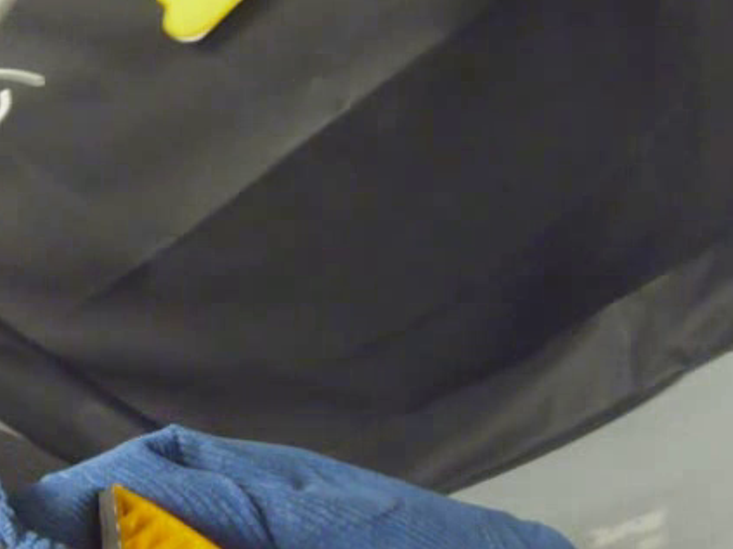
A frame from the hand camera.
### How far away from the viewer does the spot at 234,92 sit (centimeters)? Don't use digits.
Fifty-four centimetres

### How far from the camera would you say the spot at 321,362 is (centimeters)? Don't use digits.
Eighty-four centimetres

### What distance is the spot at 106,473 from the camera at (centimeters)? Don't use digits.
Thirteen centimetres

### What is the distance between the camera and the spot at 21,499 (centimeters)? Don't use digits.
Eleven centimetres

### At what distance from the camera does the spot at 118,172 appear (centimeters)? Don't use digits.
Fifty-seven centimetres

